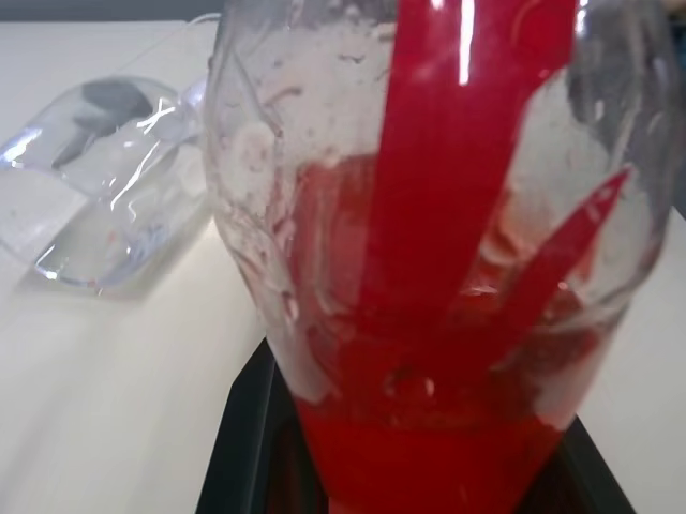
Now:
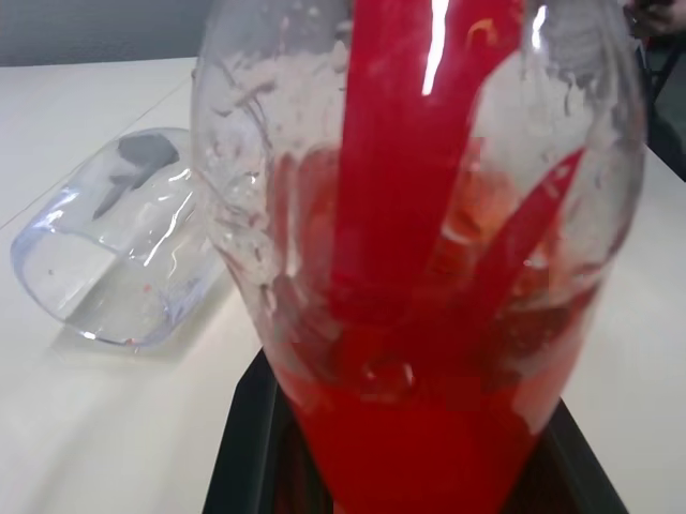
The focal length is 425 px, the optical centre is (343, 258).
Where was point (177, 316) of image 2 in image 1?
[138, 258]
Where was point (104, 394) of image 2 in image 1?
[64, 330]
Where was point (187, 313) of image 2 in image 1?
[150, 256]
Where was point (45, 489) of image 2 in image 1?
[1, 414]
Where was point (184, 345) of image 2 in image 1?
[146, 286]
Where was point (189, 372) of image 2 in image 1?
[149, 311]
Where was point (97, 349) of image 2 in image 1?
[58, 288]
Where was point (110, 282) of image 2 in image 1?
[74, 224]
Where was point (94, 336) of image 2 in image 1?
[57, 276]
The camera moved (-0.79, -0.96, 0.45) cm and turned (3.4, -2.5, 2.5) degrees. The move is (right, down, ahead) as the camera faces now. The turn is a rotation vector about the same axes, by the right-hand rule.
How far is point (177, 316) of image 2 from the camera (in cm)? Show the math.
In image 1: (138, 258)
Lens distortion: small
Corrected for the turn = (138, 258) rotated by (-3.4, 2.5, -2.5) degrees = (161, 291)
Disparity in y = 291 − 316 = -25 px
Pixels from centre = 291 − 258 = 33 px
Depth = (focal length × move down − pixels from centre × move ahead) ÷ disparity = (425 × (-0.96) − 33 × 0.45) ÷ (-25) = (-408 − 14.85) ÷ (-25) = -422.85 ÷ (-25) = 16.9 cm
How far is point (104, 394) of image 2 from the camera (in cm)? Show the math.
In image 1: (64, 330)
Lens distortion: small
Corrected for the turn = (64, 330) rotated by (-3.4, 2.5, -2.5) degrees = (90, 366)
Disparity in y = 366 − 394 = -28 px
Pixels from centre = 366 − 258 = 108 px
Depth = (focal length × move down − pixels from centre × move ahead) ÷ disparity = (425 × (-0.96) − 108 × 0.45) ÷ (-28) = (-408 − 48.6) ÷ (-28) = -456.6 ÷ (-28) = 16.3 cm
